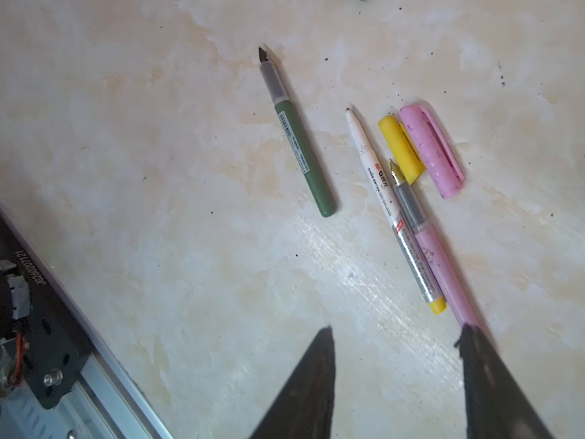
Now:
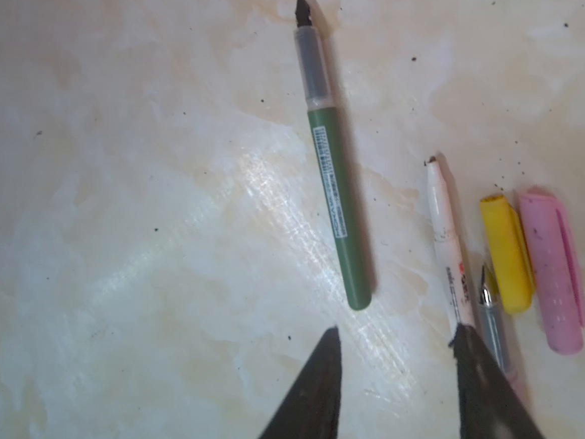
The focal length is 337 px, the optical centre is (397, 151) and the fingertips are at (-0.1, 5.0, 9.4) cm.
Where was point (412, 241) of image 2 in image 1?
[351, 165]
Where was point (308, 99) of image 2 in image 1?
[273, 100]
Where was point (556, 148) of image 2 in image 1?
[415, 78]
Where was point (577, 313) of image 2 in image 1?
[451, 170]
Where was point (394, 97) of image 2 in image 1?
[321, 84]
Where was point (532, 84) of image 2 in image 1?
[392, 47]
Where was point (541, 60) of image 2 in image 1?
[393, 32]
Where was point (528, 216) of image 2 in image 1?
[403, 119]
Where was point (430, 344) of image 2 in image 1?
[378, 228]
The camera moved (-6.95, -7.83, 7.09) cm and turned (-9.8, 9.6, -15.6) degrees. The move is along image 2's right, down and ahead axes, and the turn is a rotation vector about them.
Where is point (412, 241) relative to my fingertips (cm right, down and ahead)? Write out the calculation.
In image 1: (351, 165)
Lens distortion: small
Corrected for the turn = (351, 165) rotated by (9.8, -9.6, 15.6) degrees = (297, 86)
Shift in y = 86 − 241 = -155 px
Pixels from centre = 86 − 151 = -65 px
Depth = (focal length × move down − pixels from centre × move ahead) / shift = (337 × (-7.83) − (-65) × 7.09) / (-155) = (-2638.71 − (-460.85)) / (-155) = -2177.86 / (-155) = 14.1 cm
Right of the camera ≈ 0.6 cm
Down from the camera ≈ 3.5 cm
From the fingertips = (right, down, depth) − fingertips = (0.6, 3.5, 14.1) − (-0.1, 5.0, 9.4) = (0.7, -1.5, 4.7) cm
Between the fingers? no
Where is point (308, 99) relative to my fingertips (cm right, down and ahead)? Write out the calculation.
In image 1: (273, 100)
Lens distortion: small
Corrected for the turn = (273, 100) rotated by (9.8, -9.6, 15.6) degrees = (226, -12)
Shift in y = -12 − 99 = -111 px
Pixels from centre = -12 − 151 = -163 px
Depth = (focal length × move down − pixels from centre × move ahead) / shift = (337 × (-7.83) − (-163) × 7.09) / (-111) = (-2638.71 − (-1155.67)) / (-111) = -1483.04 / (-111) = 13.4 cm
Right of the camera ≈ -3.5 cm
Down from the camera ≈ -1.9 cm
From the fingertips = (right, down, depth) − fingertips = (-3.5, -1.9, 13.4) − (-0.1, 5.0, 9.4) = (-3.4, -6.9, 4.0) cm
Between the fingers? no
